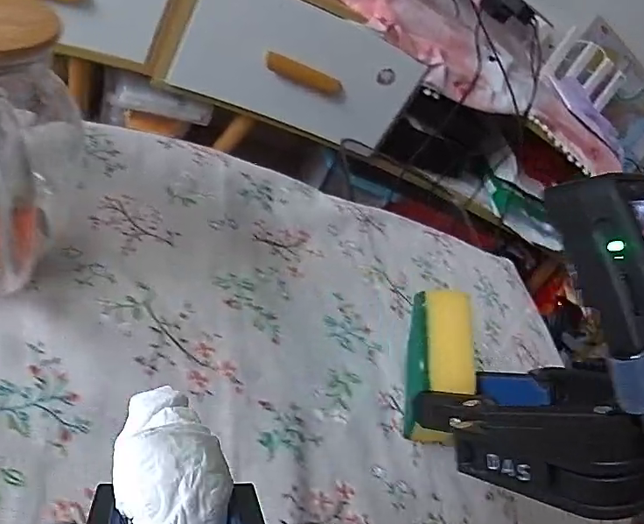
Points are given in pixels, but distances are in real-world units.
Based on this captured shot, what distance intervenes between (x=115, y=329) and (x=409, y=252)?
308 millimetres

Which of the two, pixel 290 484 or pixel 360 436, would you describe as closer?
pixel 290 484

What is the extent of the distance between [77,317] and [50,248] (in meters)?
0.052

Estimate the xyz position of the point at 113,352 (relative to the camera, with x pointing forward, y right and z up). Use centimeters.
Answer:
(25.6, -10.6, -4.5)

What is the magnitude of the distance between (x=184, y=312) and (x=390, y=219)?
279 millimetres

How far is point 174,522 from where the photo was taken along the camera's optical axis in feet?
0.317

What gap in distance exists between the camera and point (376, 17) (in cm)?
79.5

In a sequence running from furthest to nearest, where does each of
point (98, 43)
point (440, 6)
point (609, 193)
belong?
1. point (440, 6)
2. point (98, 43)
3. point (609, 193)

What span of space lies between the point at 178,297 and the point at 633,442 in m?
0.250

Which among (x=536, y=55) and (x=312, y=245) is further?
(x=536, y=55)

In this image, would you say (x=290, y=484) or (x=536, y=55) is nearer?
(x=290, y=484)

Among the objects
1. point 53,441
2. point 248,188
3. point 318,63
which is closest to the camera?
point 53,441

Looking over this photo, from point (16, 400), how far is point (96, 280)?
0.091m

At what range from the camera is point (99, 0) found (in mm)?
678

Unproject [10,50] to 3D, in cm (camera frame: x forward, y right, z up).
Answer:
(18.2, -11.9, 9.3)

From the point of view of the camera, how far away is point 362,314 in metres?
0.400

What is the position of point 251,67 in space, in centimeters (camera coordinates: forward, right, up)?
(80.6, -9.5, 30.9)

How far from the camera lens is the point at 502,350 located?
48.8 centimetres

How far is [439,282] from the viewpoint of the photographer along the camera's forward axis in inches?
19.77

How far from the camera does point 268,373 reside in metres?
0.304

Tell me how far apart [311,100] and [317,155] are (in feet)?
0.441

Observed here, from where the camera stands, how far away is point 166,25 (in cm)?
73.3

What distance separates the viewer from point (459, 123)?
97.6cm
